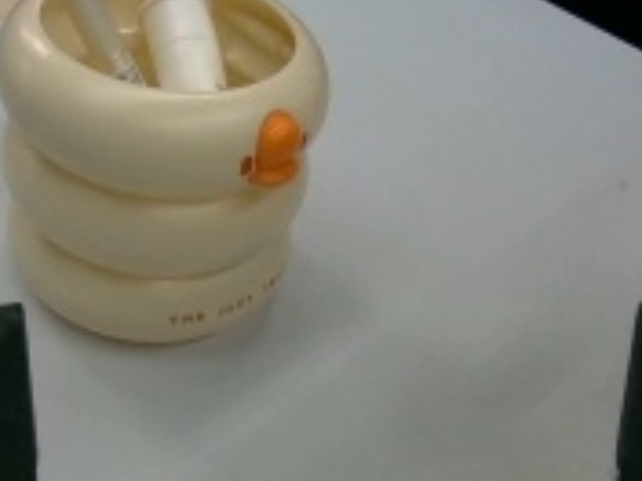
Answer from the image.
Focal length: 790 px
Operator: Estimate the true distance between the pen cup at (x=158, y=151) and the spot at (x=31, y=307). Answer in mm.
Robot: 99
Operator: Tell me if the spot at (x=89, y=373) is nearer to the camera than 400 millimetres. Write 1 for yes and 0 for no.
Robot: 1
